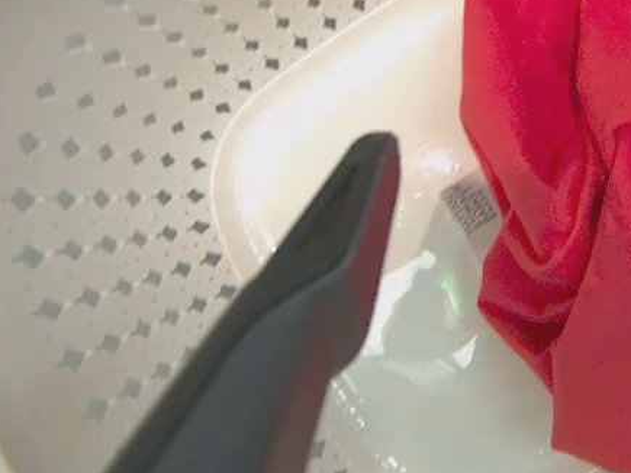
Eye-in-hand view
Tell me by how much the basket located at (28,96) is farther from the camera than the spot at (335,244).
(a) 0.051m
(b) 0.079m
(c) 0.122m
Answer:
(b)
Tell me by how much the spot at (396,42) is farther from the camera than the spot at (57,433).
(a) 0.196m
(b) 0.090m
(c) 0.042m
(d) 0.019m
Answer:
(b)
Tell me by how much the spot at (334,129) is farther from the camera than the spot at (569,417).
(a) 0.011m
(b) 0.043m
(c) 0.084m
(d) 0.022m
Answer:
(b)
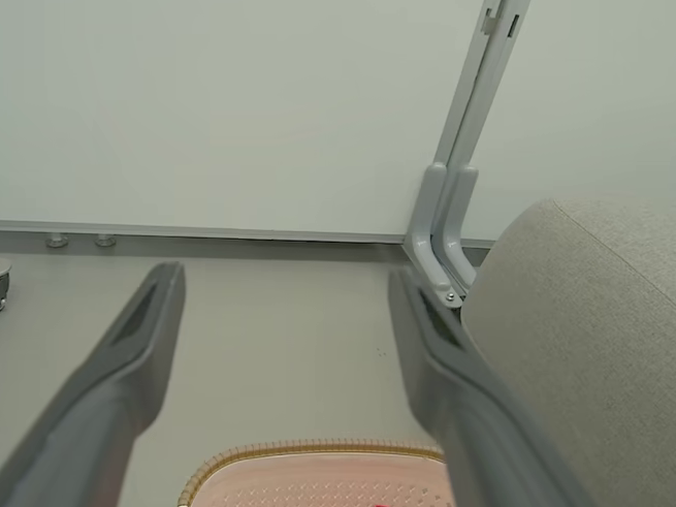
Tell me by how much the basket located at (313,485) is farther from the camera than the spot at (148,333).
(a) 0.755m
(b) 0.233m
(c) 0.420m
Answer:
(c)
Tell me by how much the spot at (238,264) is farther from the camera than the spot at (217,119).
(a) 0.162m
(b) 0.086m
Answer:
(a)
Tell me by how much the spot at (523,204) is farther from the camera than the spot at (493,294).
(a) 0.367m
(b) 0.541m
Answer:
(a)
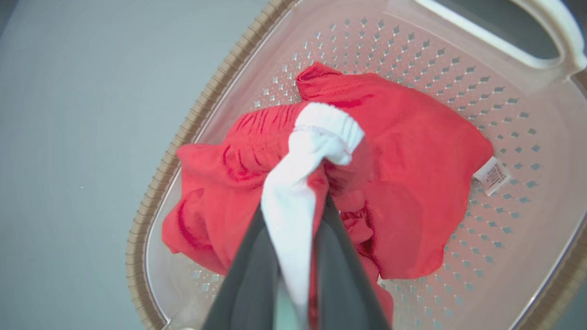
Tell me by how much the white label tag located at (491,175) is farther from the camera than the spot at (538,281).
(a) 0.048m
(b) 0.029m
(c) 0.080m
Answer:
(c)
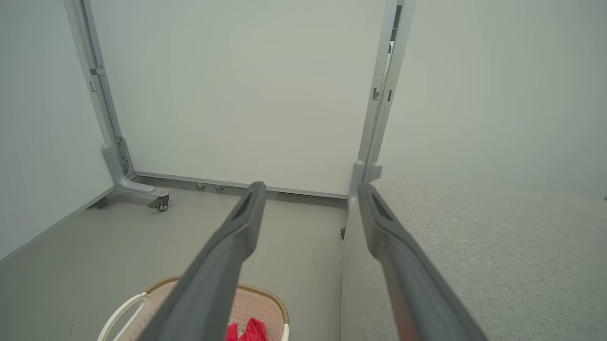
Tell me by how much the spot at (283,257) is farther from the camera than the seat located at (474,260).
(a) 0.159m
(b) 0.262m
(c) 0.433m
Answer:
(c)
